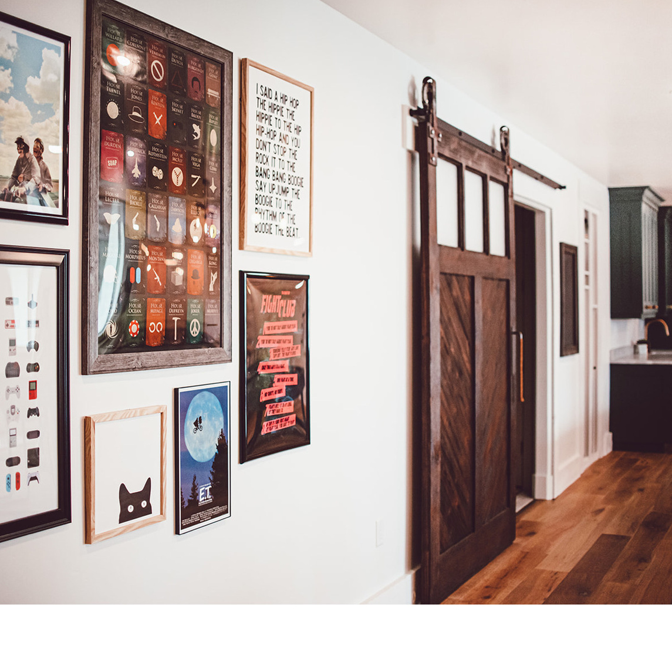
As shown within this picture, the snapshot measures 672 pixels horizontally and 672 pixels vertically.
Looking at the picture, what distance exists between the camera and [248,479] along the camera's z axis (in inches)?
84.4

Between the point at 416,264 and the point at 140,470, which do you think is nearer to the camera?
the point at 140,470

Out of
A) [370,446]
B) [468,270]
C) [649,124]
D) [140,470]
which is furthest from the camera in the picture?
[649,124]

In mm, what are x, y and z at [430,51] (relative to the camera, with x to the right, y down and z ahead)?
(411, -1238, 2984)

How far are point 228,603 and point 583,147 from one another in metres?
4.14

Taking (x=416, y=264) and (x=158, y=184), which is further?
(x=416, y=264)

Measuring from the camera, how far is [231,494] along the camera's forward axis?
207 centimetres

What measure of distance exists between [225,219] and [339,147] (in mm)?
758

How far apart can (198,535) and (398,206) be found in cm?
166

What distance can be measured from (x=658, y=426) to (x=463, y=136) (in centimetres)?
447

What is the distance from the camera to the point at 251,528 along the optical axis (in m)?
2.16

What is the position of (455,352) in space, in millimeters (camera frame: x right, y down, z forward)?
(585, 79, 3450)

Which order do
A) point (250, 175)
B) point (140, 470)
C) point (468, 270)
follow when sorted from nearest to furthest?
1. point (140, 470)
2. point (250, 175)
3. point (468, 270)

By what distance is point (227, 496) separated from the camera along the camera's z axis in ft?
6.71

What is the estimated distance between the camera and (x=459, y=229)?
3448mm

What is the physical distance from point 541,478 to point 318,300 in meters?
3.34

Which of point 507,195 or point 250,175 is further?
point 507,195

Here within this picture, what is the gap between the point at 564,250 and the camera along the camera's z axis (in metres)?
5.51

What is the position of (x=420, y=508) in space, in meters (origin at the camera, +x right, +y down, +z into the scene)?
(0.37, 0.76, 3.16)

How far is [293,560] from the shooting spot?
7.70ft

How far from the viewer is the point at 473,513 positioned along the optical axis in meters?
3.62

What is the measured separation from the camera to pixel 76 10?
1542 millimetres

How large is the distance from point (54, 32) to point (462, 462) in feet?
8.93
